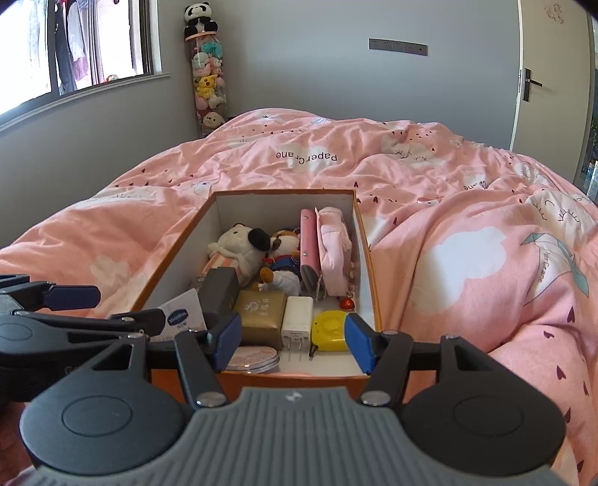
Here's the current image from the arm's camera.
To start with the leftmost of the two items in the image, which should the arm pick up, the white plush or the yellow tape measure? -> The white plush
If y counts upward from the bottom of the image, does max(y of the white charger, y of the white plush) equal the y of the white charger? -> No
